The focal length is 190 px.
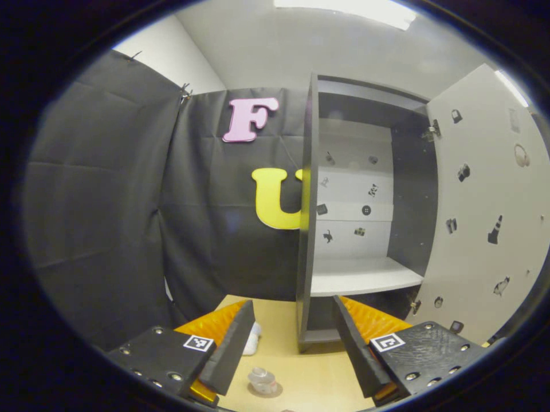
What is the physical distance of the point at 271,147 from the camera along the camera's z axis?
885 mm

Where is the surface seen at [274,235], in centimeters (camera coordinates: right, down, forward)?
(-0.3, 15.7, 84.6)

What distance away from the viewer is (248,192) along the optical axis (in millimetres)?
862

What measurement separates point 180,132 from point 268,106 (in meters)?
0.535

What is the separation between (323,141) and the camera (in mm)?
671

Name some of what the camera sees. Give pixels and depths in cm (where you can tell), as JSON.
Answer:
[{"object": "small clear bottle", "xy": [262, 379]}, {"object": "grey cabinet", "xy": [307, 228], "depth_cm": 41.5}]

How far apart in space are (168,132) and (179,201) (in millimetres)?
470

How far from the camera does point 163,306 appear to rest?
0.729m

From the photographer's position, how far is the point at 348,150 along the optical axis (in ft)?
2.173

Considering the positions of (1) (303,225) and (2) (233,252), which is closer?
(1) (303,225)

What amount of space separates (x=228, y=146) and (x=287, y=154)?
312 mm

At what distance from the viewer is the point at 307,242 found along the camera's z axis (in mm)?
386

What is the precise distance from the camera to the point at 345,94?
0.380 metres

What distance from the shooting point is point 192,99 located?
35.53 inches

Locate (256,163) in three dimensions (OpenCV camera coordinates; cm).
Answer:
(-9.1, -23.8, 87.6)

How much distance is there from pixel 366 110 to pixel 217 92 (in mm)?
911

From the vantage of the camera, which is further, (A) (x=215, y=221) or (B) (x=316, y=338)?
(A) (x=215, y=221)

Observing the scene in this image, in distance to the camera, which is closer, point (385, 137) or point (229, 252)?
point (385, 137)
